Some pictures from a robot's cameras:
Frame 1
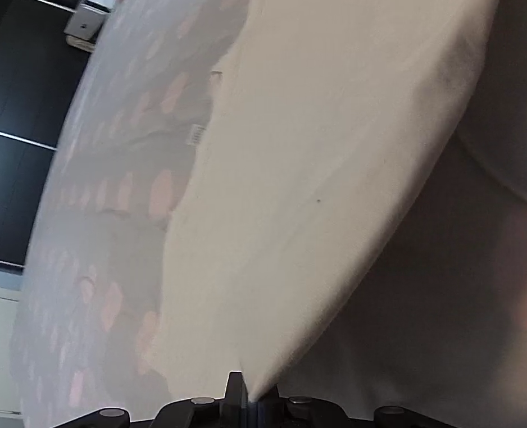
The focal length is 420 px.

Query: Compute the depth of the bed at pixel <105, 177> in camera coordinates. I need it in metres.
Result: 0.752 metres
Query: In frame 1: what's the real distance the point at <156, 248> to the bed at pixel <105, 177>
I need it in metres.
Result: 0.346 metres
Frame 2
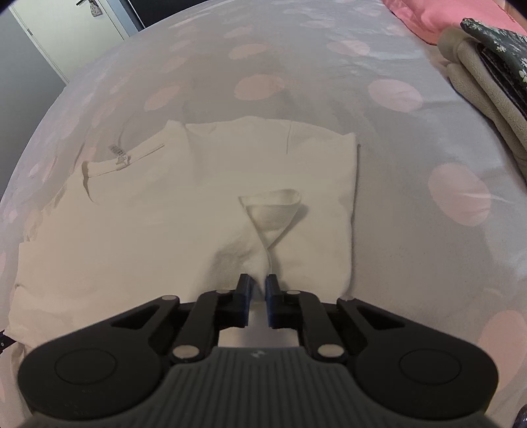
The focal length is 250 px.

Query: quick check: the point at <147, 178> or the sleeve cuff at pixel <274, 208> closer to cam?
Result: the sleeve cuff at pixel <274, 208>
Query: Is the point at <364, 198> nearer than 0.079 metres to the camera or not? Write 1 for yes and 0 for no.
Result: 0
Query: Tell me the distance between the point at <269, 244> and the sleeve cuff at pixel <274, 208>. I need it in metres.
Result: 0.025 metres
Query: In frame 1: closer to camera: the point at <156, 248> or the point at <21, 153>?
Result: the point at <156, 248>
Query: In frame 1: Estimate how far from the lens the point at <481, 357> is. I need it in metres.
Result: 0.166 metres
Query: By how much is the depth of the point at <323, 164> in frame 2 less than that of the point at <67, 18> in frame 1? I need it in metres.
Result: 2.101 metres
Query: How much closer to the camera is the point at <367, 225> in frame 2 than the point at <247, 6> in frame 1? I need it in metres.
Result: 0.308 metres
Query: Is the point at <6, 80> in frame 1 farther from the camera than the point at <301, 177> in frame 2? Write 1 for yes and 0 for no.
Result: 1
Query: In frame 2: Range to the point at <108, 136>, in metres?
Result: 0.362 metres
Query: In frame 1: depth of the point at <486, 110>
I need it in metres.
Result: 0.202 metres
